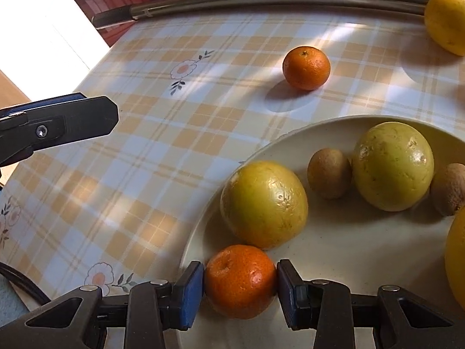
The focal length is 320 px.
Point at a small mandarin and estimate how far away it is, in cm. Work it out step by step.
Pixel: (240, 280)
Opposite edges: (240, 244), (240, 319)
Size in the image = 319 - 244 = 75 px
Physical size ≈ 3.2 cm
Distance = focal length * physical size / size in the image = 320 * 3.2 / 75 = 13.7 cm
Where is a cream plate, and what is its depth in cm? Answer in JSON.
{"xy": [341, 248], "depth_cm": 17.1}
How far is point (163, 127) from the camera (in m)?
0.285
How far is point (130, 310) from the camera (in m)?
0.078
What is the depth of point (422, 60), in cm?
22.4
